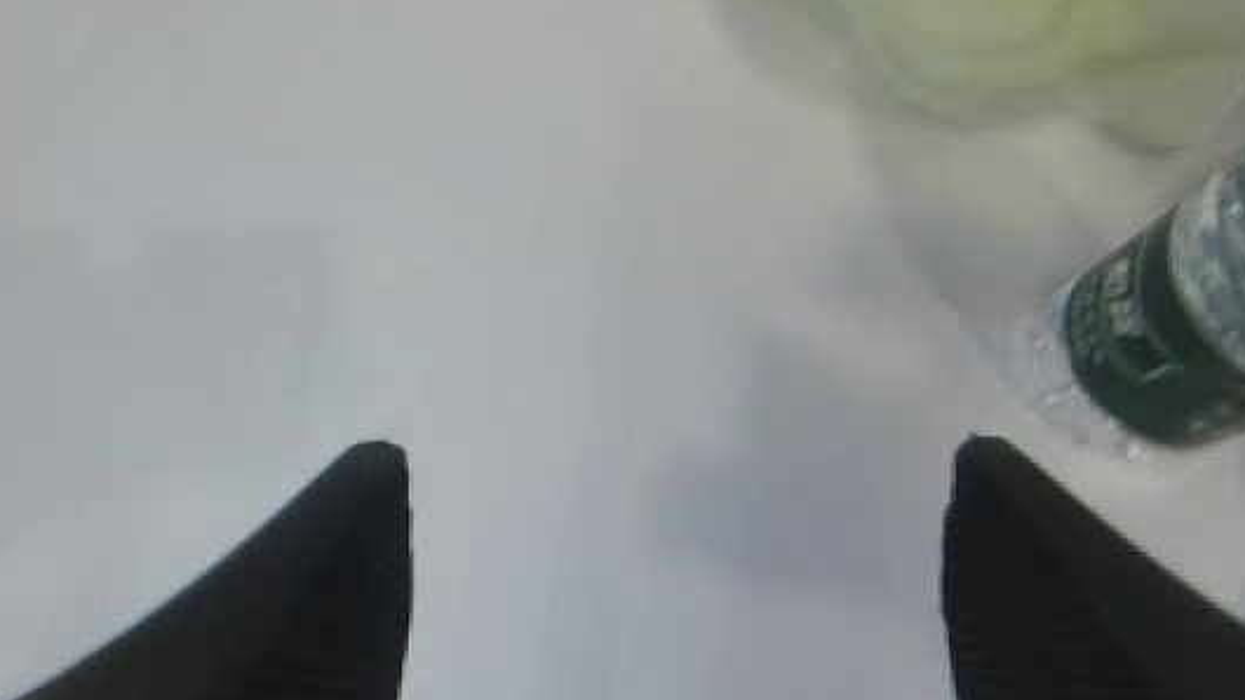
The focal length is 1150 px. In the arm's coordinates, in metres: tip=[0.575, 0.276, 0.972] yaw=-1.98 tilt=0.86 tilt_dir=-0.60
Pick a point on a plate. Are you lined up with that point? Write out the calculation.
Plate: at (966, 22)
Going straight down, the gripper lands at: (496, 691)
Error right in the picture ≈ 0.146 m
Error up in the picture ≈ 0.220 m
Picture right, in the arm's axes = (cos(yaw), sin(yaw)) = (cos(-1.98), sin(-1.98)) = (-0.398, -0.917)
Picture up, in the arm's axes = (-sin(yaw), cos(yaw)) = (0.917, -0.398)
Move = error right × picture right + error up × picture up = 0.146 × (-0.398, -0.917) + 0.220 × (0.917, -0.398) = (0.144, -0.221) m
New position = tip + move = (0.575, 0.276) + (0.144, -0.221) = (0.719, 0.055) m
Length of the move = √(0.144² + (-0.221)²) = 0.264 m
Lined up (within 0.02 m)? 0.264 ≥ 0.02, so no
